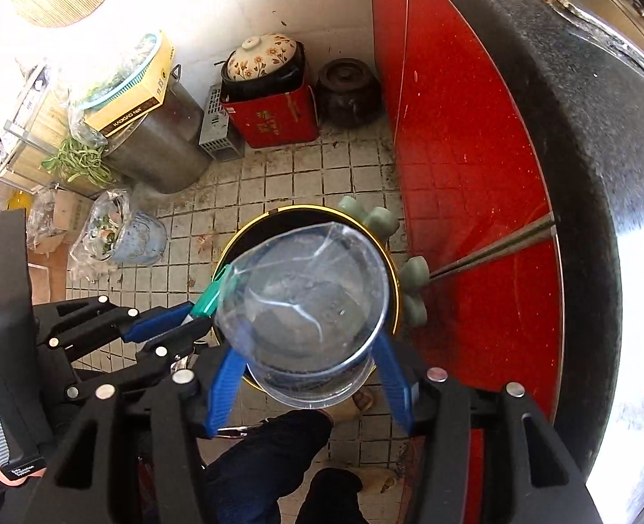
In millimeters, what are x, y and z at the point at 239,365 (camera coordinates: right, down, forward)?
(-31, 40, 97)

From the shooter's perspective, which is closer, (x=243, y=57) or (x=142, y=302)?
(x=243, y=57)

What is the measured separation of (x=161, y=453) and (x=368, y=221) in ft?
1.185

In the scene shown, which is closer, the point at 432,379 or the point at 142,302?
the point at 432,379

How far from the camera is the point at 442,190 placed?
34.5 centimetres

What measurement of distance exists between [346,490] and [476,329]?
2.046ft

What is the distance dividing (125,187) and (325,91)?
0.821 m

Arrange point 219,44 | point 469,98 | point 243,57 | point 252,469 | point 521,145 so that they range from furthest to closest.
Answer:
point 219,44, point 243,57, point 252,469, point 469,98, point 521,145

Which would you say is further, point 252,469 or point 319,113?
point 319,113

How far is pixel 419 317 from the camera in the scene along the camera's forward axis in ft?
1.260

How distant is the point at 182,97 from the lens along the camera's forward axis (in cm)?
70.1

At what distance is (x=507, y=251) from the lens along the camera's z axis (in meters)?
0.180

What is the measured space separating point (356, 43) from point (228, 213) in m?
0.738

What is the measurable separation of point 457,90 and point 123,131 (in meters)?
0.823

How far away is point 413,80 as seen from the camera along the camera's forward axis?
0.378 m

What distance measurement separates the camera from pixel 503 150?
162mm

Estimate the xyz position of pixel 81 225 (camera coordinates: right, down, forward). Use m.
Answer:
(-1.081, -0.159, 0.885)

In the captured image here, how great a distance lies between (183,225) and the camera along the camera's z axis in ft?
3.053

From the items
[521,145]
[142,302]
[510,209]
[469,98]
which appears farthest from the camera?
[142,302]

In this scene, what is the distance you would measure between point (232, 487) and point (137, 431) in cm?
32.7

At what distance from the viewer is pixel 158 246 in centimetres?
88.4

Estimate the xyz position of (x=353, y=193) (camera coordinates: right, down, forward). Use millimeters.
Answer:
(100, -216, 854)

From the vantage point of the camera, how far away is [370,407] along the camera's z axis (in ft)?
2.417
